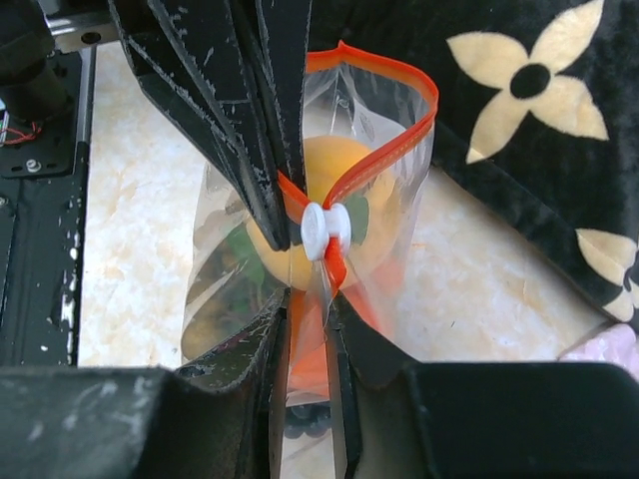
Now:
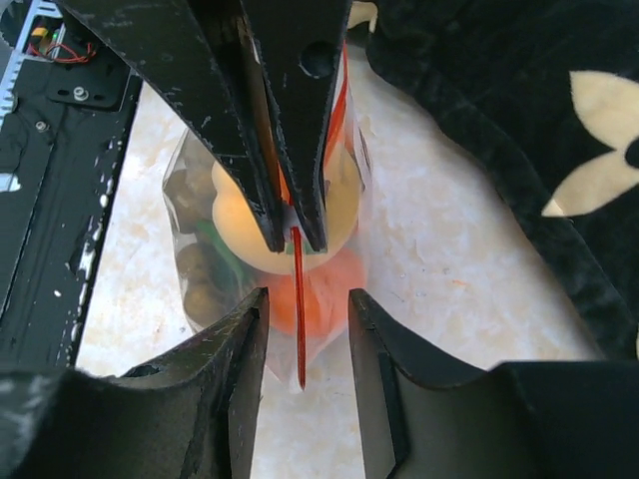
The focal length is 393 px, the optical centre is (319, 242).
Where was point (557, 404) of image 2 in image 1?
on the gripper
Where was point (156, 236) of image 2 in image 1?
[130, 272]
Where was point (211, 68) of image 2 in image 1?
moved
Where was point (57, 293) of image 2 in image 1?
[44, 348]
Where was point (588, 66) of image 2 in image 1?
[458, 31]
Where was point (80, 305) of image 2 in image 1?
[69, 354]
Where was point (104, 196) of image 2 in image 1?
[73, 249]
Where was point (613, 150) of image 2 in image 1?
[500, 90]
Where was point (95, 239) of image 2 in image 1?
[72, 290]
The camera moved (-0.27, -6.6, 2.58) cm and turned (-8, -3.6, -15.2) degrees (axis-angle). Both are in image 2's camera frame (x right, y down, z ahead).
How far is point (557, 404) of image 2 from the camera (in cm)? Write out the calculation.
Match in image 1: it moves with the camera, so can't triangulate
Depth ≈ 3.2 cm
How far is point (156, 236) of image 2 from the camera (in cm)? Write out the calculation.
Match in image 1: (130, 272)
Lens distortion: small
Corrected for the turn = (130, 272) rotated by (8, 3.6, 15.2) degrees = (164, 171)
Parallax in y = 171 - 236 = -65 px
Pixels from centre = 171 - 242 = -71 px
Depth = (focal length * move down - pixels from centre * move ahead) / parallax = (393 * (-6.6) - (-71) * 2.58) / (-65) = (-2593.8 - (-183.18)) / (-65) = -2410.62 / (-65) = 37.1 cm
